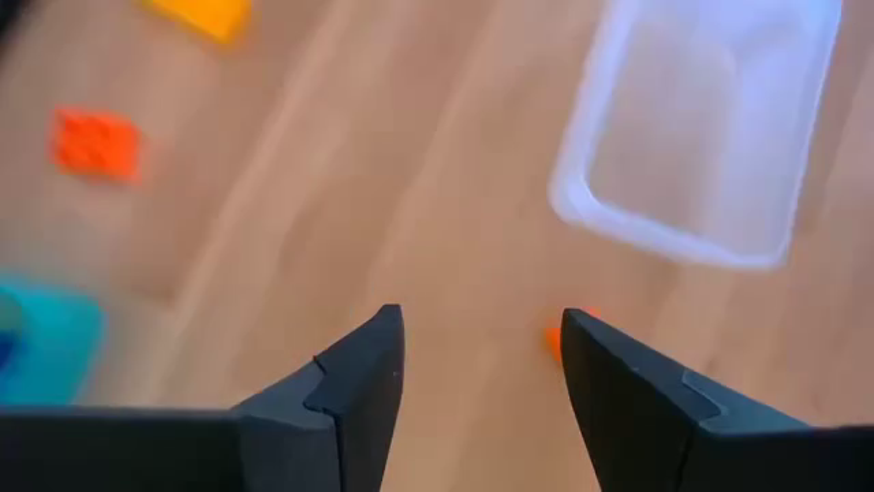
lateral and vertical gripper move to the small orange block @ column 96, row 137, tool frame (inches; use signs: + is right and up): [-7.7, 1.3]
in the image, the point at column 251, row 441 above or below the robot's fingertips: below
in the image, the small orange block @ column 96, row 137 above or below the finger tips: above
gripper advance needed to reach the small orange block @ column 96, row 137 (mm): 146
